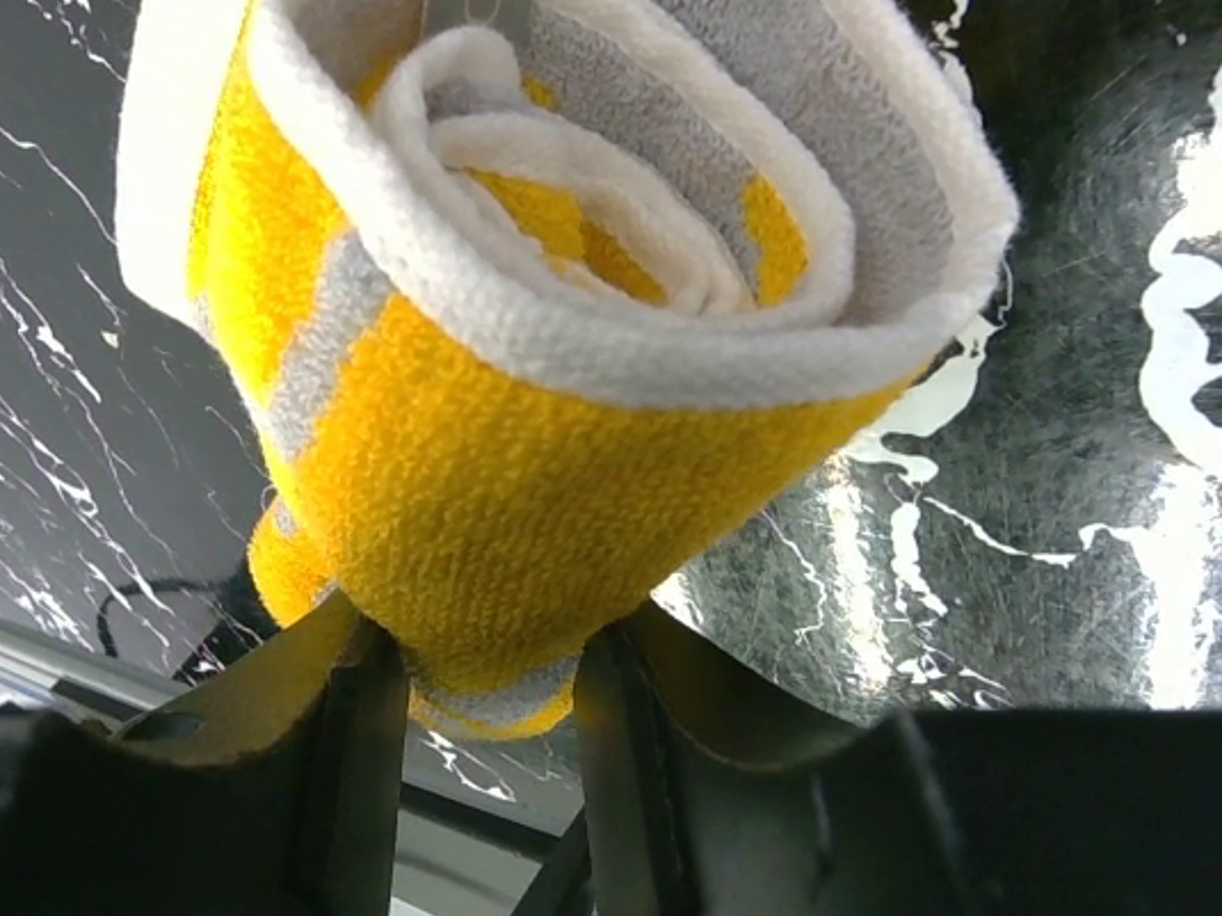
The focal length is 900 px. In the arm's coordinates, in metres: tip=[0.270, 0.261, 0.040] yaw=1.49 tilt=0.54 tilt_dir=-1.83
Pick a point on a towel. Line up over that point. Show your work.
Towel: at (544, 300)
Spot straight below the gripper: (575, 437)
Offset right in the image ≈ 0.023 m (measured parallel to the ground, though from here the point appears left of the landing spot)
Offset up in the image ≈ 0.077 m
Image right, in the arm's axes = (cos(yaw), sin(yaw)) = (cos(1.49), sin(1.49)) = (0.081, 0.997)
Image up, in the arm's axes = (-sin(yaw), cos(yaw)) = (-0.997, 0.081)
Move = offset right · image right + offset up · image up = 0.023 · (0.081, 0.997) + 0.077 · (-0.997, 0.081) = (-0.075, 0.029) m
New position = tip + move = (0.270, 0.261) + (-0.075, 0.029) = (0.195, 0.290) m
Length of the move = √((-0.075)² + 0.029²) = 0.080 m
Lined up before moving (within 0.02 m)? 0.080 ≥ 0.02, so no
